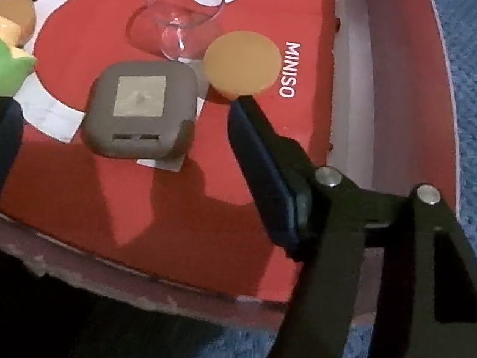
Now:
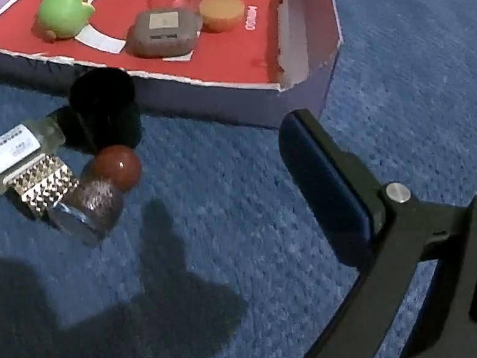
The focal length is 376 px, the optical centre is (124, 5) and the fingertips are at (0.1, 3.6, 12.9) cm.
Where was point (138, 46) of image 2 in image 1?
[96, 144]
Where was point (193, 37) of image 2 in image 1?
[186, 129]
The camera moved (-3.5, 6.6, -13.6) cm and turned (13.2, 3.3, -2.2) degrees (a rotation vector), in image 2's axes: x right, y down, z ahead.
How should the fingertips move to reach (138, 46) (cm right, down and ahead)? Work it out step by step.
Same point in image 1: (96, 144)
Lens distortion: small
Corrected for the turn = (96, 144) rotated by (-13.2, -3.3, 2.2) degrees = (61, 253)
Disparity in y = 253 − 46 = 207 px
Pixels from centre = 253 − 5 = 248 px
Depth = (focal length × move down − pixels from centre × move ahead) ÷ disparity = (376 × 6.6 − 248 × (-13.6)) ÷ 207 = (2481.6 − (-3372.8)) ÷ 207 = 5854.4 ÷ 207 = 28.3 cm
Right of the camera = (x − centre x) × depth ÷ focal length = (138 − 124) × 28.3 ÷ 376 = 1.1 cm
Down from the camera = (y − centre y) × depth ÷ focal length = (46 − 5) × 28.3 ÷ 376 = 3.1 cm
From the fingertips = (right, down, depth) − fingertips = (1.1, 3.1, 28.3) − (0.1, 3.6, 12.9) = (1.0, -0.5, 15.4) cm
Between the fingers? no
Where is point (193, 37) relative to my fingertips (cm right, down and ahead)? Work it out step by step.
Same point in image 1: (186, 129)
Lens distortion: small
Corrected for the turn = (186, 129) rotated by (-13.2, -3.3, 2.2) degrees = (163, 236)
Disparity in y = 236 − 37 = 199 px
Pixels from centre = 236 − 5 = 231 px
Depth = (focal length × move down − pixels from centre × move ahead) ÷ disparity = (376 × 6.6 − 231 × (-13.6)) ÷ 199 = (2481.6 − (-3141.6)) ÷ 199 = 5623.2 ÷ 199 = 28.3 cm
Right of the camera ≈ 5.3 cm
Down from the camera ≈ 2.5 cm
From the fingertips = (right, down, depth) − fingertips = (5.3, 2.5, 28.3) − (0.1, 3.6, 12.9) = (5.2, -1.1, 15.4) cm
Between the fingers? no
